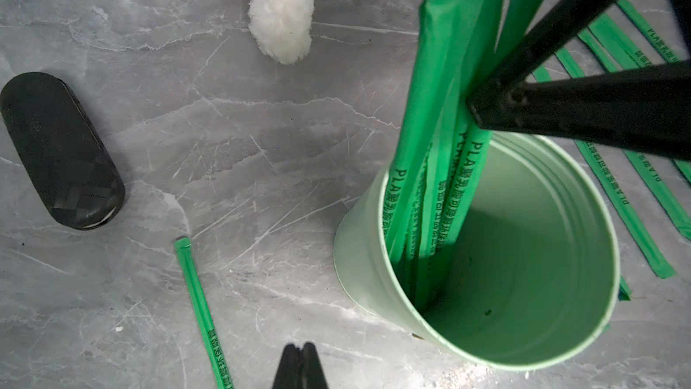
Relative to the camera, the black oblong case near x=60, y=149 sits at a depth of 0.258m.
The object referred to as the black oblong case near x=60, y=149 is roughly 0.167m long.
